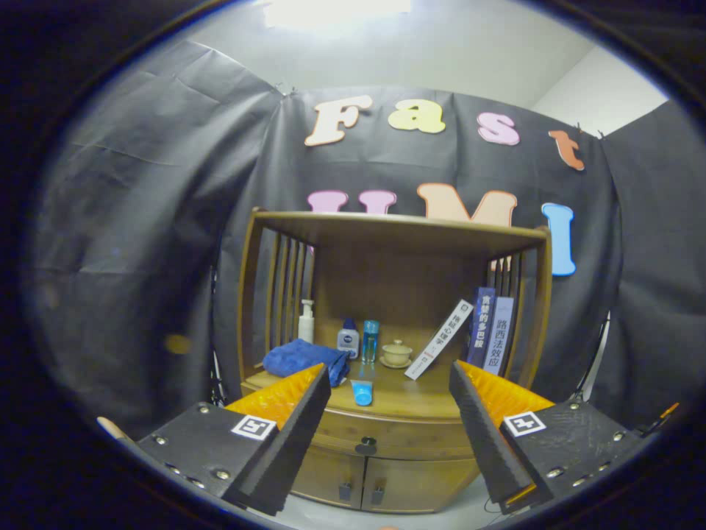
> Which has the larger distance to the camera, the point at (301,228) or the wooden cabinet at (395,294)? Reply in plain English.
Farther: the wooden cabinet at (395,294)
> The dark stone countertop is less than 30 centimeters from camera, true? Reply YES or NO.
There isn't a dark stone countertop in this view.
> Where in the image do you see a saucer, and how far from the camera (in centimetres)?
(396,364), 57 centimeters
